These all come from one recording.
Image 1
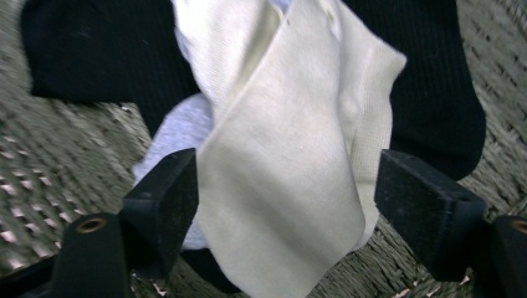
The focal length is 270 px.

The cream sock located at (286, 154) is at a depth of 11.2 centimetres.
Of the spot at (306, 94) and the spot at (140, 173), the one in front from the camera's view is the spot at (306, 94).
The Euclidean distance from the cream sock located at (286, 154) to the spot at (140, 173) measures 7.2 centimetres.
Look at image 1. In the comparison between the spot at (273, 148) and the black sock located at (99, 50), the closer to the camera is the spot at (273, 148).
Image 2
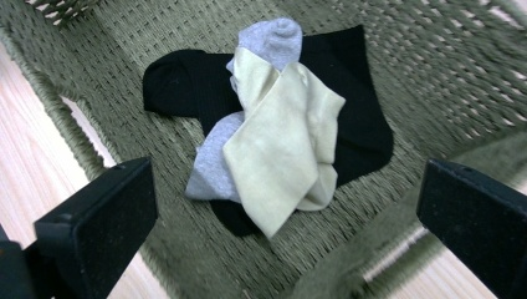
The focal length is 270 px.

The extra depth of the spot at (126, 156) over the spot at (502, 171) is 6.4 centimetres.
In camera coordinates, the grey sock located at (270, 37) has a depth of 26.7 centimetres.
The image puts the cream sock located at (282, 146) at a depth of 22.8 centimetres.
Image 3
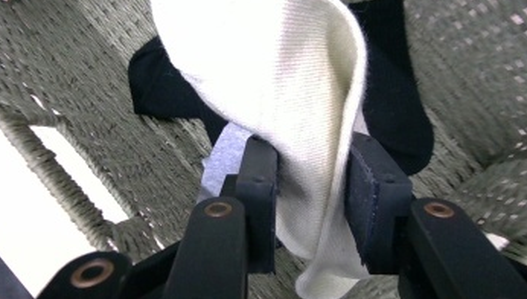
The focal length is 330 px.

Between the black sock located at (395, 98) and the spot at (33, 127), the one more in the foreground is the spot at (33, 127).
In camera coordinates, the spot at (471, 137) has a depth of 26.2 centimetres.
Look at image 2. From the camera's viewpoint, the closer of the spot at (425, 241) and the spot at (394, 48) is the spot at (425, 241).
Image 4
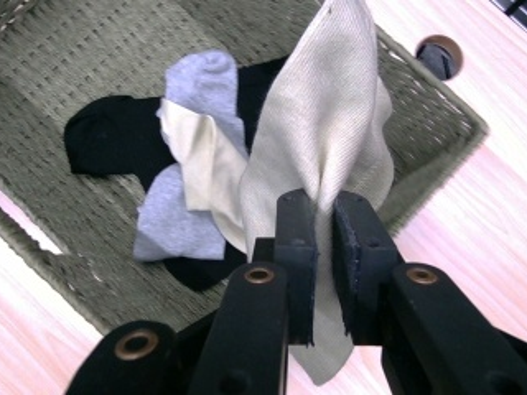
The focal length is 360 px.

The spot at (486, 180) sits 33.6 centimetres from the camera.
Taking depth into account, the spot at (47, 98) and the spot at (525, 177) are 47.4 centimetres apart.
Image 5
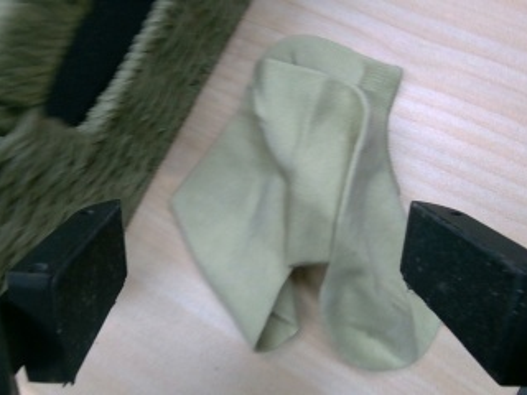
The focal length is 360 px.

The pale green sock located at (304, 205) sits 17.1 centimetres from the camera.
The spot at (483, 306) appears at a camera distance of 7.4 centimetres.
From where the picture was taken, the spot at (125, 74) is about 12.4 centimetres away.
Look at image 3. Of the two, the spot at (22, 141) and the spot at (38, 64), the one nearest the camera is the spot at (22, 141).
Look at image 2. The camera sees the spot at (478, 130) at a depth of 23.0 centimetres.
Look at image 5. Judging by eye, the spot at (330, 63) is 18.8 centimetres from the camera.
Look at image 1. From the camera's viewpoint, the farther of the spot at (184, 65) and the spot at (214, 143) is the spot at (184, 65).
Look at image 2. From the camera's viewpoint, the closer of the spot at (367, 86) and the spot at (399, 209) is the spot at (399, 209).
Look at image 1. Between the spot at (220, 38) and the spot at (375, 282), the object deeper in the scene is the spot at (375, 282).
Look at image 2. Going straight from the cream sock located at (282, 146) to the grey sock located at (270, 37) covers 11.5 centimetres.
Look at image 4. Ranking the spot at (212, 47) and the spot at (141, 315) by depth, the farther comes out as the spot at (212, 47).
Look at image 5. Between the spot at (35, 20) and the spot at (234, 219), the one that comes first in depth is the spot at (35, 20).
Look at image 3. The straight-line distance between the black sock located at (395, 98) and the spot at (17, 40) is 30.6 centimetres.
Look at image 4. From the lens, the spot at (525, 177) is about 33.5 centimetres away.
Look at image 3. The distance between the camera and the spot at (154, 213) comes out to 24.8 centimetres.
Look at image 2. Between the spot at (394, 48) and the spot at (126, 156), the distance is 26.0 centimetres.
